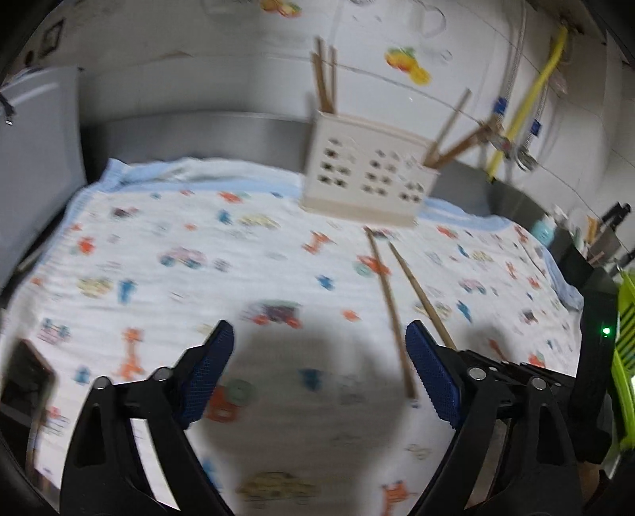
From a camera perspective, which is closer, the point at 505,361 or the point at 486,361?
the point at 486,361

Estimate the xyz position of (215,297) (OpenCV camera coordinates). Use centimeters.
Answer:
(-9.6, 3.7, 20.8)

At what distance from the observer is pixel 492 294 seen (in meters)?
0.30

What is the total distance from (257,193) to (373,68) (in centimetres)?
30.0

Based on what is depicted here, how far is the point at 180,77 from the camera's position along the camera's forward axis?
27.8 centimetres

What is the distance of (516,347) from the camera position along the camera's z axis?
22.7 cm

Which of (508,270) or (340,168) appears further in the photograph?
(508,270)

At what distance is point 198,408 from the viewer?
67 mm

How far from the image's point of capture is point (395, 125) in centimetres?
40.3

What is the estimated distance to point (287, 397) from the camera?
0.511 ft

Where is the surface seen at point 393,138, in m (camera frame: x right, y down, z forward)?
(0.094, -0.152, 0.279)

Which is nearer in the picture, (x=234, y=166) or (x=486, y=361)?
(x=486, y=361)

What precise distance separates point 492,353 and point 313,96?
460mm

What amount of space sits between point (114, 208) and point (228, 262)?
224 millimetres

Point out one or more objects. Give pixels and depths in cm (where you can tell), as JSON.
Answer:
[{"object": "yellow hose", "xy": [532, 95]}, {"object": "holder", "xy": [369, 179], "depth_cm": 32.2}]

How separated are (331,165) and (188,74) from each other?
0.30 metres

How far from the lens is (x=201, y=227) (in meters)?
0.28

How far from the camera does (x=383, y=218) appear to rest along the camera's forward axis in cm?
36.5
